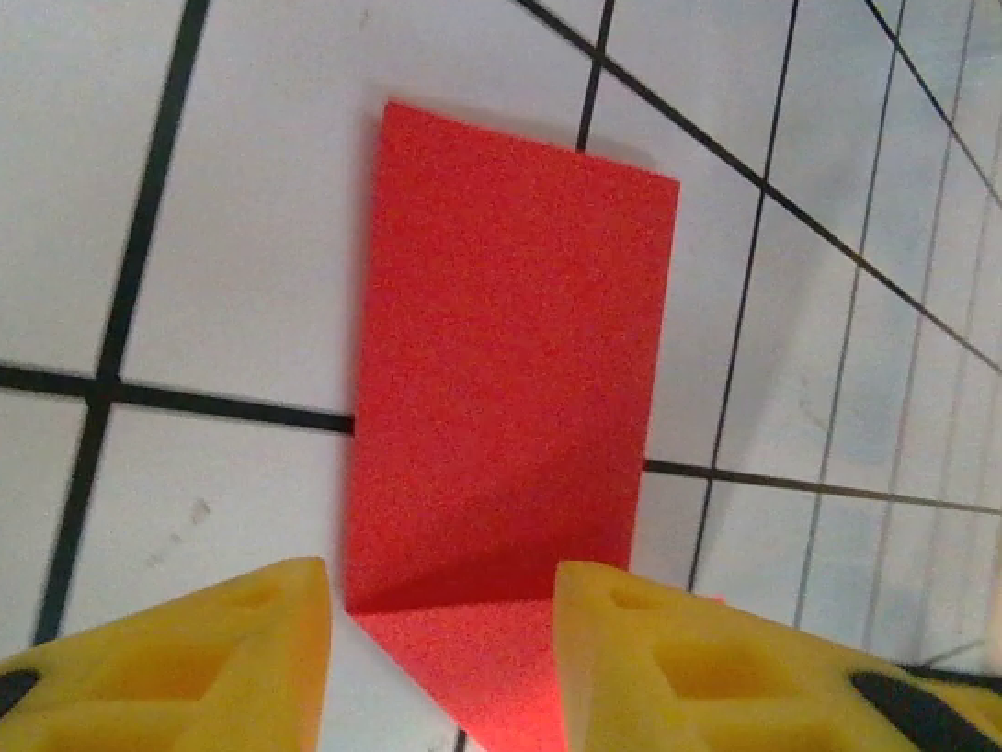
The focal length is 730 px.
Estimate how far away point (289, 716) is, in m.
0.07
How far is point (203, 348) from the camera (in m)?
0.12
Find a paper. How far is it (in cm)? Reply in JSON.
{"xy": [515, 363], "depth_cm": 16.3}
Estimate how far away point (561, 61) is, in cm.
17.4
